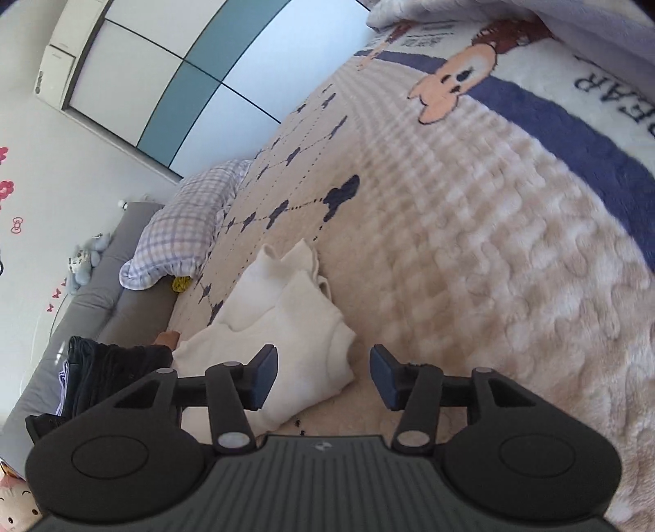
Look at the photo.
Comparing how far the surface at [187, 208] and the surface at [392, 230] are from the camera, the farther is the surface at [187, 208].
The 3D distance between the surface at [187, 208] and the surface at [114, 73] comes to 54.8 inches.
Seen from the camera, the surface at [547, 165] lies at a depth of 4.9 inches.
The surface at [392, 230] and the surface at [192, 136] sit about 76.1 inches from each other.
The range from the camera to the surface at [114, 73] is 50.9 inches.
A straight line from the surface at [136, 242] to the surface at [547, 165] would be 54.8 inches long.
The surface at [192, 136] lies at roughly 66.7 inches from the camera.
